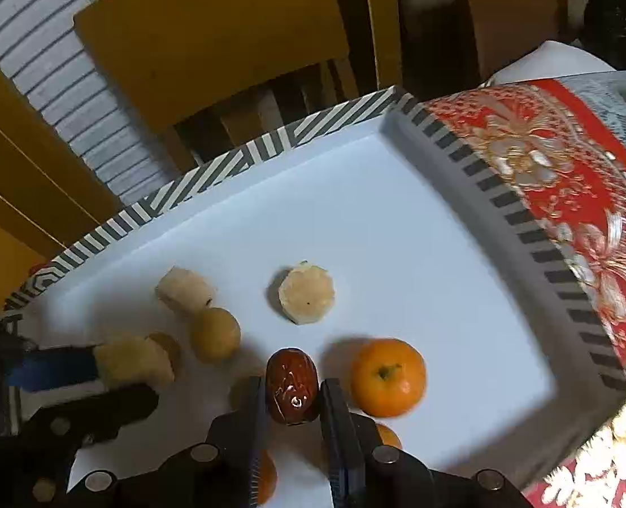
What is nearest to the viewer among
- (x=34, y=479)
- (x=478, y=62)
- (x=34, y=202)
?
(x=34, y=479)

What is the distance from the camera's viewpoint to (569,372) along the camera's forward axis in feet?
0.435

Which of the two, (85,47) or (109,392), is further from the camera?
(85,47)

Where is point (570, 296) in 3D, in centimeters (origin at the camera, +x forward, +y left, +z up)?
(13.0, -12.2, -1.5)

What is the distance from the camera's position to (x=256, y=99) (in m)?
0.648

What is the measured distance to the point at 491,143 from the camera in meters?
0.219

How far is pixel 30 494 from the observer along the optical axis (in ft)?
0.180

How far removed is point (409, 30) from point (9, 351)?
2.675 ft

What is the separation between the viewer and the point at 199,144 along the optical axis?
2.159 feet

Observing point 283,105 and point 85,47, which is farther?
point 283,105

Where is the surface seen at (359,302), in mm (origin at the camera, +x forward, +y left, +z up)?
(176, -24, -25)

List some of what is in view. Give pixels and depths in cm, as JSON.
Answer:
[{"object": "dark red date", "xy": [291, 386], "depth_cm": 10.7}]

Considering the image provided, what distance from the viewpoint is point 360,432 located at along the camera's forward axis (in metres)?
0.086

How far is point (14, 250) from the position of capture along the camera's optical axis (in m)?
0.456

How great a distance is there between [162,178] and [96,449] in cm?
62.3

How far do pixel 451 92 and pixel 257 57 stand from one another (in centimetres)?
44.3

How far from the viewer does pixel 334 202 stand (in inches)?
8.24

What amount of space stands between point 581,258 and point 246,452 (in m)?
0.210
